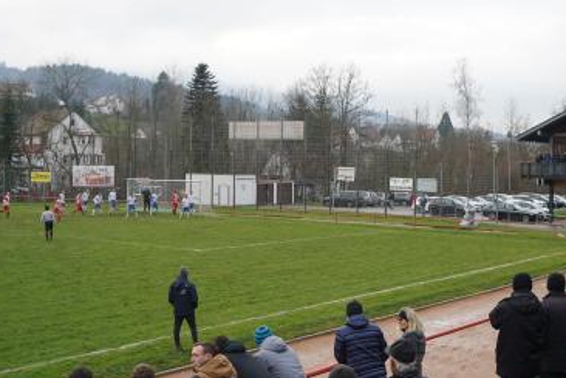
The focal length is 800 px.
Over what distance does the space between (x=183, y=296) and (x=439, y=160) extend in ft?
183

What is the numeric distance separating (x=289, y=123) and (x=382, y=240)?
33835 millimetres

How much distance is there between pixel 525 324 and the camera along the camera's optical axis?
809 cm

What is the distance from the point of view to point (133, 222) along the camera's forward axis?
4495 centimetres

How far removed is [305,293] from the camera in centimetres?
2071

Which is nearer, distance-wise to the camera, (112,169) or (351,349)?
(351,349)

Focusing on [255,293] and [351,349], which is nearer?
[351,349]

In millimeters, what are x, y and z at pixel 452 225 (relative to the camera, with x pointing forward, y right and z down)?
(44353, 9512, 2050)

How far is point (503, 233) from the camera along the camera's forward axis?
4051 cm

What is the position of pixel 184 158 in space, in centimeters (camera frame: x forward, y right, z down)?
(7210, -870, -269)

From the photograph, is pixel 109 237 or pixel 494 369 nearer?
pixel 494 369

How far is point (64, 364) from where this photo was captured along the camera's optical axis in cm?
1368

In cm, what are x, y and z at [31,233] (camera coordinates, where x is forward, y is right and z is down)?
(3695, -1123, 197)

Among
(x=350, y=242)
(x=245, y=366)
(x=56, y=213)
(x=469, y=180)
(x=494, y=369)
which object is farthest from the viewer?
(x=469, y=180)

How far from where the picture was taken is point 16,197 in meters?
69.1

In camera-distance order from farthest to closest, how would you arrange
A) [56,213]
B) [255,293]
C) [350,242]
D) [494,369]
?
[56,213], [350,242], [255,293], [494,369]

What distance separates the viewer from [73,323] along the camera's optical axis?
1733 cm

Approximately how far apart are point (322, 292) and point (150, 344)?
6798mm

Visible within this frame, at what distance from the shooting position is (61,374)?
42.9 ft

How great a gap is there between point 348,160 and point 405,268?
1774 inches

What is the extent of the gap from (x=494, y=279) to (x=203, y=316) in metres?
9.16

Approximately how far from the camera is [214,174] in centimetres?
6635

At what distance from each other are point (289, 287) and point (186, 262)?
6.41 meters
